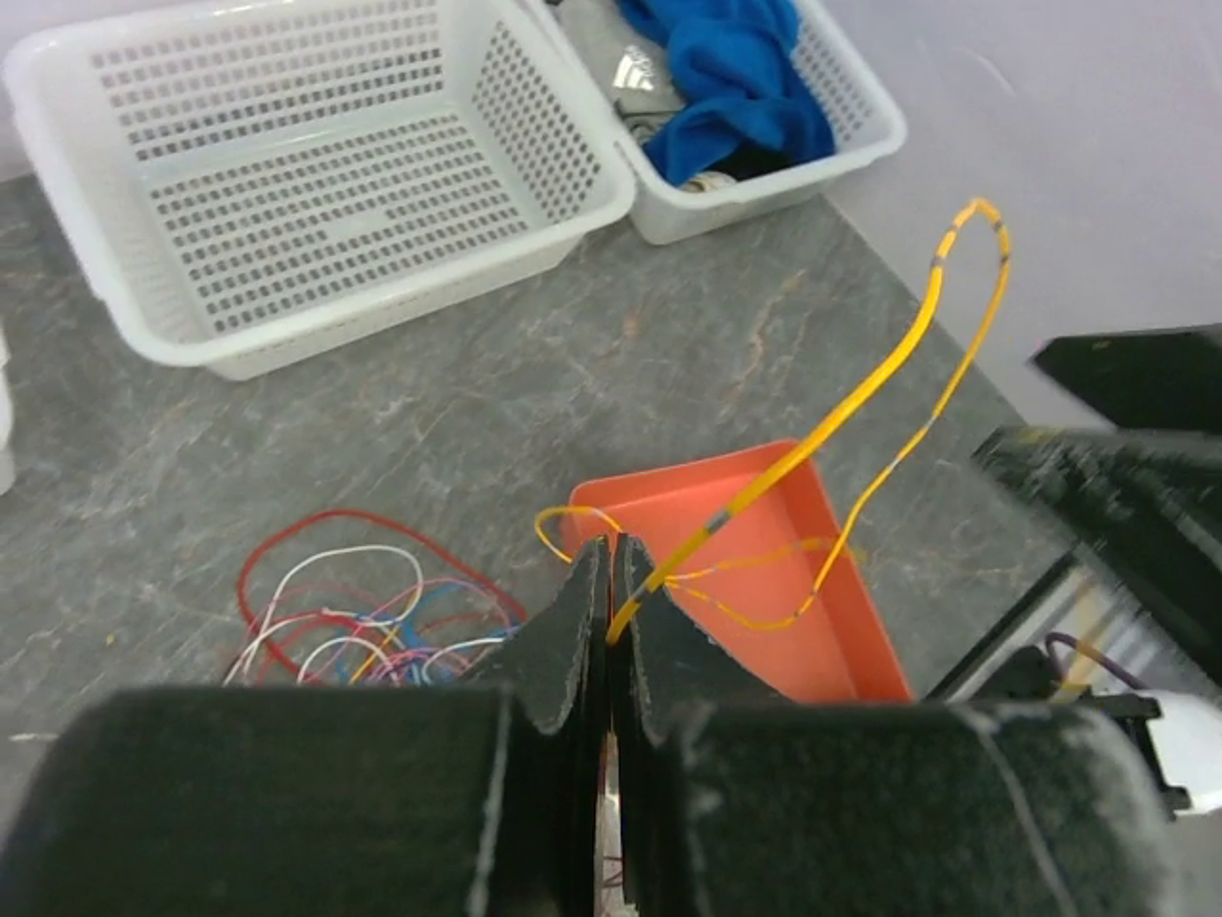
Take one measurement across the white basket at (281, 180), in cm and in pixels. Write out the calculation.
True size ≈ 35.5 cm
Edges: (67, 234), (557, 55)
Size in the image = √((557 − 67)² + (234 − 55)²) = 522 px
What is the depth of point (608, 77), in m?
0.621
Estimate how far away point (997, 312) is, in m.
0.685
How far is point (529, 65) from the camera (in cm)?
58.0
